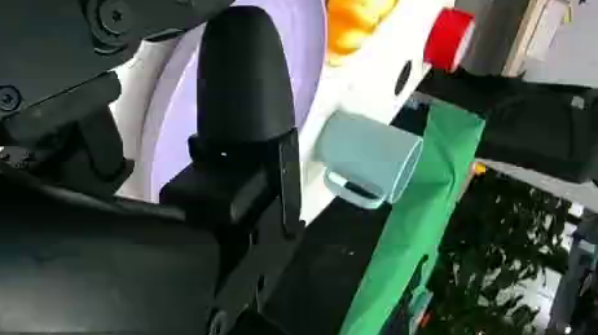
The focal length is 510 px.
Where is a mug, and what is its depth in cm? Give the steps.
Location: (365, 153)
Edges: (317, 142), (409, 179)
Size in the image = √((409 − 317)² + (179 − 142)²) = 99 px
Real size ≈ 11.4 cm
Distance from the camera = focal length × real size ÷ size in the image = 510 × 11.4 ÷ 99 = 58.7 cm
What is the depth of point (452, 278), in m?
4.125
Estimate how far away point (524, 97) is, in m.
1.421
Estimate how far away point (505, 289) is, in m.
4.094
